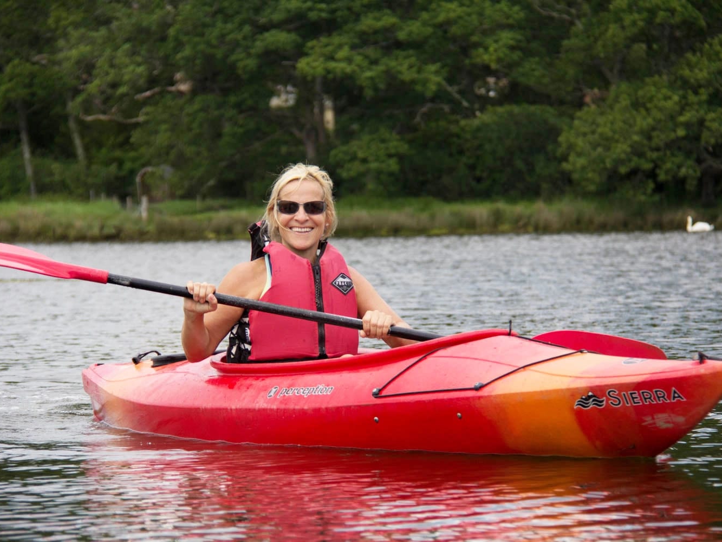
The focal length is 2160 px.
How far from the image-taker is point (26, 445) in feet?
38.2

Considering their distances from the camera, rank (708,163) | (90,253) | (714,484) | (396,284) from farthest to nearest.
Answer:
(708,163), (90,253), (396,284), (714,484)

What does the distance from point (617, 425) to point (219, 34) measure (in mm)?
57056

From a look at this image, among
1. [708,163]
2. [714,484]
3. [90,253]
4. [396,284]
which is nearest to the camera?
[714,484]

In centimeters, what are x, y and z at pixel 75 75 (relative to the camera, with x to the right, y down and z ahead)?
(-944, -646, 7119)

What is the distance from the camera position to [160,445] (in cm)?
1146

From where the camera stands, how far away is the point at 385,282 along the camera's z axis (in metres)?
30.1

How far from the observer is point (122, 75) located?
68079 mm

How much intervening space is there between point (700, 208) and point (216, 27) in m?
16.4

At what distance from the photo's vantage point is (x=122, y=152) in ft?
248

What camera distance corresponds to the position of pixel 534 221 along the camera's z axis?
54.0m

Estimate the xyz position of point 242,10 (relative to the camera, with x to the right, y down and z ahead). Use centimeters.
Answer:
(-367, -807, 6673)

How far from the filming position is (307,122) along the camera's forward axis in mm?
68432

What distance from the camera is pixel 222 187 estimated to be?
2821 inches

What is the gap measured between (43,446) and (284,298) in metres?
1.75

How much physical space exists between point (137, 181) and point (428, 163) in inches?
388

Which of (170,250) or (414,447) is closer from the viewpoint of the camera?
(414,447)

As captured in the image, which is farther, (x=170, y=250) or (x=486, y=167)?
(x=486, y=167)

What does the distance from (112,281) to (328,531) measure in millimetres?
3496

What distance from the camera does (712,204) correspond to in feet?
195

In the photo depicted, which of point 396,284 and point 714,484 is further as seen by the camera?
point 396,284

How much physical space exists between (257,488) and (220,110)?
5899cm

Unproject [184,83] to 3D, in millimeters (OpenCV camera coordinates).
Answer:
(-5776, -6140, 70788)
